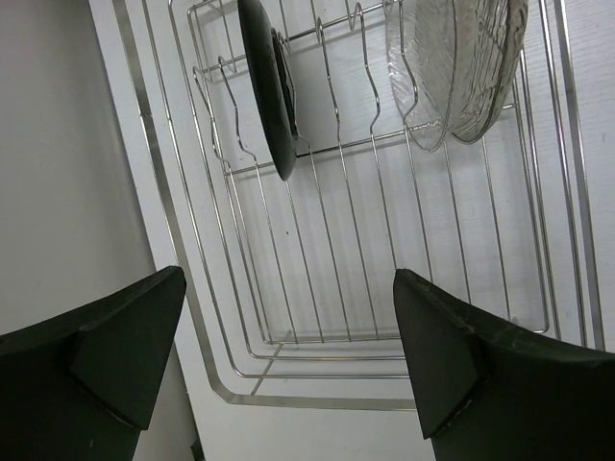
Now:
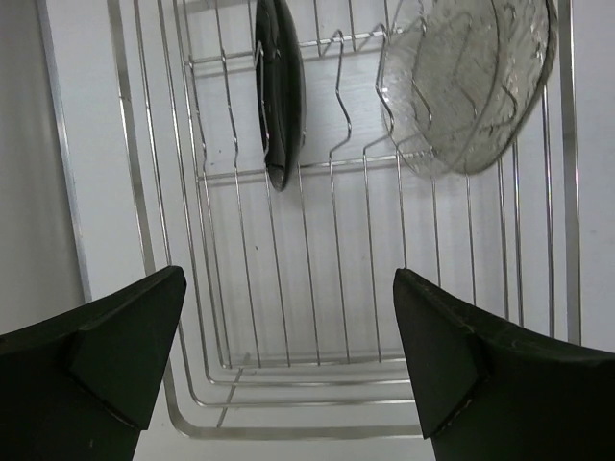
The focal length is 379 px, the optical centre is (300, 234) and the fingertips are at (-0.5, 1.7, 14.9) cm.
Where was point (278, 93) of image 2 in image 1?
[258, 94]
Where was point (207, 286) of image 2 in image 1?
[243, 272]
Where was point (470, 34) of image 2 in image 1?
out of view
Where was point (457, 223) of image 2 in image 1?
[479, 193]
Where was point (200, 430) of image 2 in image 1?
[236, 397]
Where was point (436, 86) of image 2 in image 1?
[433, 53]
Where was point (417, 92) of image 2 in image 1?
[408, 65]
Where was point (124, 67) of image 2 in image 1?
[142, 88]
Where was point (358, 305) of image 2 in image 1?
[384, 283]
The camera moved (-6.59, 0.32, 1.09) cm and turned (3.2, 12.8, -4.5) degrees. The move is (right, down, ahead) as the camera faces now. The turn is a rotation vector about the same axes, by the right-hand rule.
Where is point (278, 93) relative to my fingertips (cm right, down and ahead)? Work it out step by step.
Same point in image 1: (258, 94)
Lens distortion: small
Without the rotation = (258, 94) rotated by (-3.2, -12.8, 4.5) degrees = (181, 105)
Shift in x = 181 - 278 = -97 px
Pixels from centre = 181 - 300 = -119 px
Depth = (focal length * move right - pixels from centre * move ahead) / shift = (379 * (-6.59) - (-119) * 1.09) / (-97) = (-2497.61 - (-129.71)) / (-97) = -2367.9 / (-97) = 24.4 cm
Right of the camera = (x - centre x) * depth / focal length = (278 - 300) * 24.4 / 379 = -1.4 cm
Down from the camera = (y - centre y) * depth / focal length = (93 - 234) * 24.4 / 379 = -9.1 cm
Offset = (right, down, depth) - fingertips = (-1.4, -9.1, 24.4) - (-0.5, 1.7, 14.9) = (-0.9, -10.8, 9.5) cm
Would closing now pinch that exact spot? no
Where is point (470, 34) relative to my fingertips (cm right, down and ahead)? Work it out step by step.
Same point in image 1: out of view, so can't triangulate
Depth by eye: about 26.3 cm
Right of the camera: about 12.0 cm
Down from the camera: about -14.1 cm
Offset = (right, down, depth) - fingertips = (12.0, -14.1, 26.3) - (-0.5, 1.7, 14.9) = (12.5, -15.8, 11.4) cm
Would closing now pinch that exact spot? no
